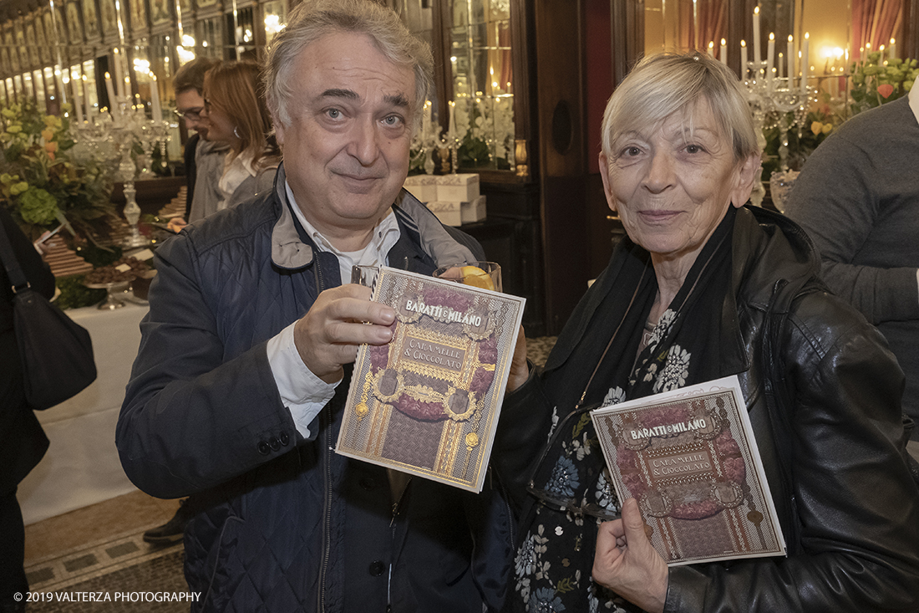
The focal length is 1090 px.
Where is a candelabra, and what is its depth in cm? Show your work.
Position in the image: (123, 145)
Endpoints: (118, 97), (139, 246)
Size in the image = √((139 − 118)² + (246 − 97)²) = 150 px
Real size ≈ 59.3 cm
Depth = focal length × real size / size in the image = 1090 × 59.3 / 150 = 430.9 cm
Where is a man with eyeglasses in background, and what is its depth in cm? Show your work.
Position in the image: (205, 164)
Endpoints: (169, 543), (199, 57)
Size in the image = √((199 − 169)² + (543 − 57)²) = 487 px
Real size ≈ 180.7 cm
Depth = focal length × real size / size in the image = 1090 × 180.7 / 487 = 404.4 cm
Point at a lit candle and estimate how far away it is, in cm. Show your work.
Position in the image: (805, 60)
Endpoints: (803, 90), (807, 33)
Size in the image = √((807 − 803)² + (90 − 33)²) = 57 px
Real size ≈ 19.9 cm
Depth = focal length × real size / size in the image = 1090 × 19.9 / 57 = 380.5 cm
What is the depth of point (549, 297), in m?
5.737
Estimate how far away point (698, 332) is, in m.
2.048
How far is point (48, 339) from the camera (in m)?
3.034
